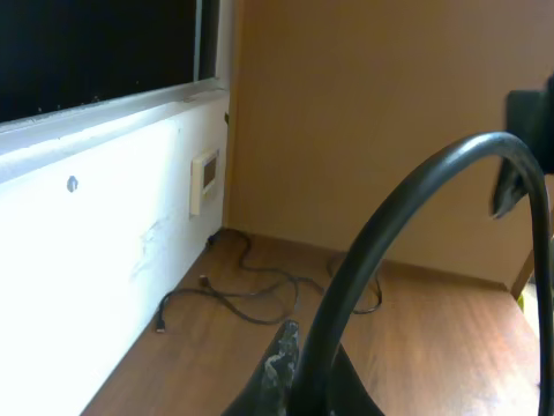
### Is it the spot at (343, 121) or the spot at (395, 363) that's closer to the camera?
The spot at (395, 363).

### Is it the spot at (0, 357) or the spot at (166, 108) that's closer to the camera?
The spot at (0, 357).

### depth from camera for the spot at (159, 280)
72.8 centimeters.

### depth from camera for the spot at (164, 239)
71.4 centimeters.

